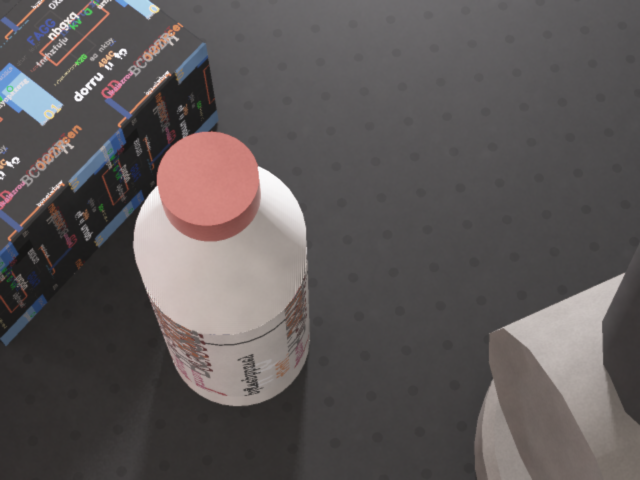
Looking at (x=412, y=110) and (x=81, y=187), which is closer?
(x=81, y=187)

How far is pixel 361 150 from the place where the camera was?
1.895 ft

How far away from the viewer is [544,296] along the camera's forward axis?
1.817ft

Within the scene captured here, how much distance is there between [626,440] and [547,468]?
0.198 feet

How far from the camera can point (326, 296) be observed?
1.818 feet

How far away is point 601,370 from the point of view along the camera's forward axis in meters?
0.396

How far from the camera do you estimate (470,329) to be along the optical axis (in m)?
0.549

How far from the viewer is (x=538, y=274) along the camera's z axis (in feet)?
1.828

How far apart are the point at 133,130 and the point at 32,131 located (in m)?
0.037

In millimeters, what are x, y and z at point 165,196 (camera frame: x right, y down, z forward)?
(-45, -13, 397)

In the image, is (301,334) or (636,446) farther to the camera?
(301,334)

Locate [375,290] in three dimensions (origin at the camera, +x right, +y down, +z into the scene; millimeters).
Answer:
(23, 21, 555)

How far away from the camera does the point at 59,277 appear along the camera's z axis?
0.547m

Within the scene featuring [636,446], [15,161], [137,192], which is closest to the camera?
[636,446]

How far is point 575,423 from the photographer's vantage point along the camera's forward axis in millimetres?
392

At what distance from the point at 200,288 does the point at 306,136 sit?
0.169 m

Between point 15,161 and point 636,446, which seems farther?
point 15,161

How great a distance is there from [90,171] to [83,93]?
3.0 cm

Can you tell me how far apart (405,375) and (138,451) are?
0.358 ft

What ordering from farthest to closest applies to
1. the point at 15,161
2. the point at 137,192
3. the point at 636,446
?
the point at 137,192
the point at 15,161
the point at 636,446

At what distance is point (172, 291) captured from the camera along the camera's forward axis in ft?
1.414

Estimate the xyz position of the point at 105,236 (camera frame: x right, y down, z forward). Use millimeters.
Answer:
(-88, -1, 559)

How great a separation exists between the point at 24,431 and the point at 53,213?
9.2 cm
